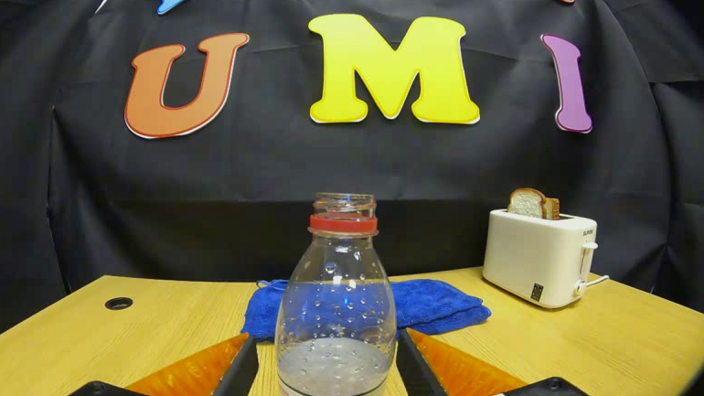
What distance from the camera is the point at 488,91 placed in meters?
0.509

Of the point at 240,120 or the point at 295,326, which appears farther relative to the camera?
the point at 240,120

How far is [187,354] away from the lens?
0.225 meters

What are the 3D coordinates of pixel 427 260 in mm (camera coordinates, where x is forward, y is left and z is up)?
(526, -144, -131)

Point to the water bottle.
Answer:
[335,332]

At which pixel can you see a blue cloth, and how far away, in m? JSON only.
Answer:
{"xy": [431, 305], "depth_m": 0.337}

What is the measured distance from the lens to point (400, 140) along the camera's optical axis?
0.492 m

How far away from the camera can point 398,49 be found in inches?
19.01

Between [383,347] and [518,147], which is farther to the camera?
[518,147]

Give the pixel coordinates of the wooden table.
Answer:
(617,342)

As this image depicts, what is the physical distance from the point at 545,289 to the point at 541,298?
0.017 metres

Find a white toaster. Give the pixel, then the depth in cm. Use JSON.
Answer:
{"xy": [540, 254], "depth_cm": 35.8}

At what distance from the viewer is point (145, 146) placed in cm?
42.0

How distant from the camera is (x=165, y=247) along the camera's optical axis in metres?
0.441

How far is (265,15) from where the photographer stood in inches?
17.72

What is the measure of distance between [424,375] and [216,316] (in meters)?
0.323

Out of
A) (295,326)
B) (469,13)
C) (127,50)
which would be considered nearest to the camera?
(295,326)

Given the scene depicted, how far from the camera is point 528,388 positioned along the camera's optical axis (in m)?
0.064

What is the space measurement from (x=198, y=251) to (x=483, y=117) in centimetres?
59.6

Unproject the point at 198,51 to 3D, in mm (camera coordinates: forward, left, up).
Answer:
(432, 279, 322)

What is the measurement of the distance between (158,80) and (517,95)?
0.713m
